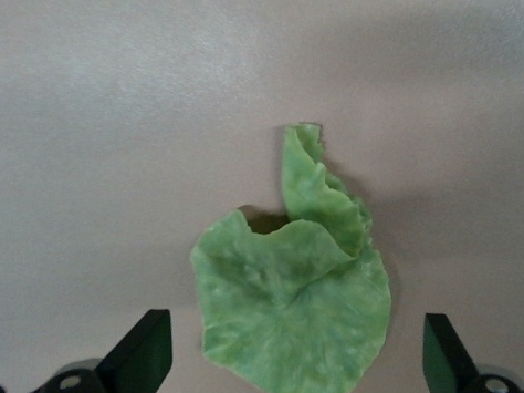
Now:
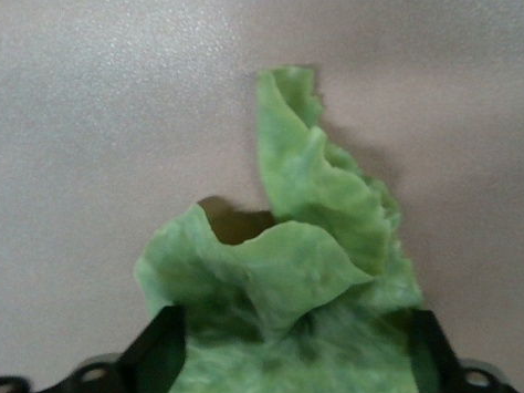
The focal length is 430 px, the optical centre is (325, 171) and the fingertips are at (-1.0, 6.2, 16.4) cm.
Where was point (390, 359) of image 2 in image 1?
[365, 318]
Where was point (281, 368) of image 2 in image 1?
[289, 326]
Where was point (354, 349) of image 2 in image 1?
[340, 310]
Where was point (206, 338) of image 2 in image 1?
[236, 303]
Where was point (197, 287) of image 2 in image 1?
[233, 265]
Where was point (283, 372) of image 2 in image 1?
[290, 329]
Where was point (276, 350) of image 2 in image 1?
[286, 311]
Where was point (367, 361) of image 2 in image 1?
[349, 320]
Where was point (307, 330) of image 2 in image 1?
[308, 297]
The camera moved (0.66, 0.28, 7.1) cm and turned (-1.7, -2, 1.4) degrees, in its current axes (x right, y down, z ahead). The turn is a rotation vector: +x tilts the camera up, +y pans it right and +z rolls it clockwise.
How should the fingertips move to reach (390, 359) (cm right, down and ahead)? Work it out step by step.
Match in image 1: (365, 318)
Lens distortion: small
With the camera's turn undone = (365, 318) rotated by (1.7, 2, -1.4) degrees = (383, 303)
Parallax in y = 303 - 359 = -56 px
Pixels from centre = 303 - 171 = 132 px
Depth = (focal length × move down - pixels from centre × move ahead) / parallax = (430 × 0.28 - 132 × 7.1) / (-56) = (120.4 - 937.2) / (-56) = -816.8 / (-56) = 14.6 cm
Right of the camera = (x - centre x) × depth / focal length = (390 - 325) × 14.6 / 430 = 2.2 cm
Down from the camera = (y - centre y) × depth / focal length = (359 - 171) × 14.6 / 430 = 6.4 cm
Offset = (right, down, depth) - fingertips = (2.2, 6.4, 14.6) - (-1.0, 6.2, 16.4) = (3.2, 0.2, -1.8) cm
If I closed now, would that point be between the fingertips? maybe
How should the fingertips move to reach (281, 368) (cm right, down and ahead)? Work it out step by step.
Match in image 1: (289, 326)
Lens distortion: small
With the camera's turn undone = (289, 326) rotated by (1.7, 2, -1.4) degrees = (308, 312)
Parallax in y = 312 - 368 = -56 px
Pixels from centre = 312 - 171 = 141 px
Depth = (focal length × move down - pixels from centre × move ahead) / parallax = (430 × 0.28 - 141 × 7.1) / (-56) = (120.4 - 1001.1) / (-56) = -880.7 / (-56) = 15.7 cm
Right of the camera = (x - centre x) × depth / focal length = (281 - 325) × 15.7 / 430 = -1.6 cm
Down from the camera = (y - centre y) × depth / focal length = (368 - 171) × 15.7 / 430 = 7.2 cm
Offset = (right, down, depth) - fingertips = (-1.6, 7.2, 15.7) - (-1.0, 6.2, 16.4) = (-0.6, 1.0, -0.7) cm
If I closed now, would that point be between the fingertips? yes
